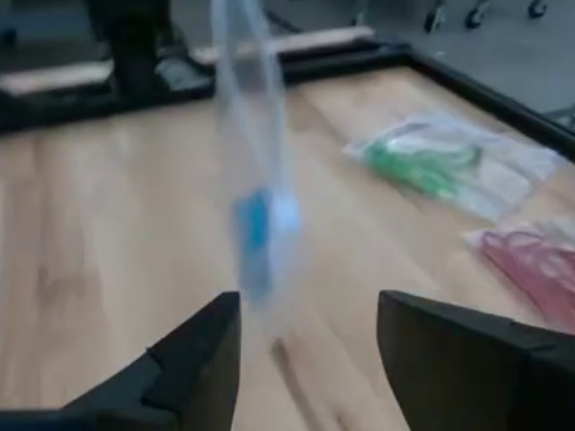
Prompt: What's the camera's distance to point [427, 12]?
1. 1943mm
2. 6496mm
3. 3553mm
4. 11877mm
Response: 3.

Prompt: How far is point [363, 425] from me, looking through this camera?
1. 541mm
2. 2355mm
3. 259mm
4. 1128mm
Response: 3.

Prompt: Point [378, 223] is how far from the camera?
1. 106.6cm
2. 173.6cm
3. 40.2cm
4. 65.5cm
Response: 3.

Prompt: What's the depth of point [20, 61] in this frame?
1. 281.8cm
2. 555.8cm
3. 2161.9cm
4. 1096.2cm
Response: 1.

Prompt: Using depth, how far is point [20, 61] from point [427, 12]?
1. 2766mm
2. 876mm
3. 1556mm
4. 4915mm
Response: 1.

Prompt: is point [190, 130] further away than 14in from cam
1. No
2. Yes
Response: 2.

